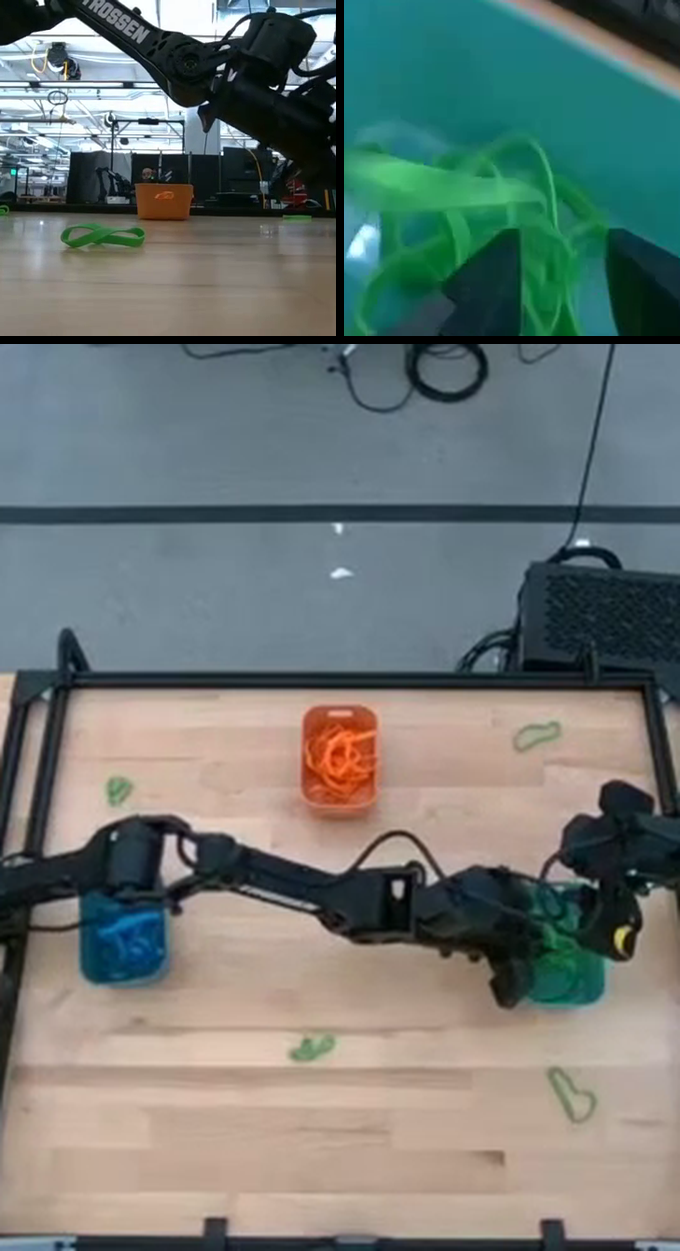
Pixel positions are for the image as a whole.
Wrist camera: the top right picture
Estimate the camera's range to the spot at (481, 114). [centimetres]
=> Close to 16.5 cm.
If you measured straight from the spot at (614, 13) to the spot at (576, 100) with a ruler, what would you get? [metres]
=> ~0.133 m
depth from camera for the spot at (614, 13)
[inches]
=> The spot at (614, 13) sits about 10.4 in away.
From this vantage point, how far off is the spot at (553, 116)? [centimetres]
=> It's roughly 16.0 cm from the lens.
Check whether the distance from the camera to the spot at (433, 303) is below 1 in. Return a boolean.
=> false
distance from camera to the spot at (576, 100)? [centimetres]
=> Looks like 15.4 cm.
